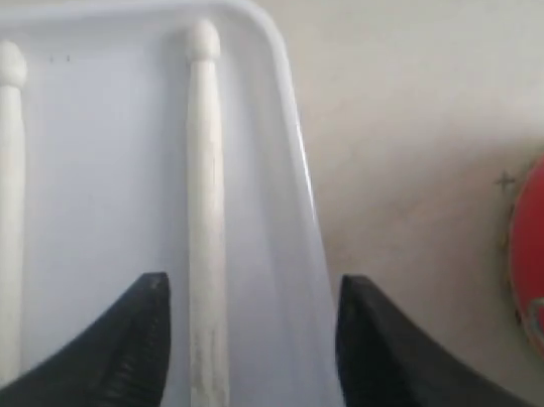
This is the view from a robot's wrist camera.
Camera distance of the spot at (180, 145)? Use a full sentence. Measured from the camera, the spot at (180, 145) is 203 mm away.
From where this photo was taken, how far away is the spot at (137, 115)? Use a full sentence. Looking through the camera, the spot at (137, 115) is about 201 mm away.
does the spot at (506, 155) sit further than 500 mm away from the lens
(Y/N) N
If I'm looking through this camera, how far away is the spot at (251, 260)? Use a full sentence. Looking through the camera, the spot at (251, 260) is about 202 mm away.
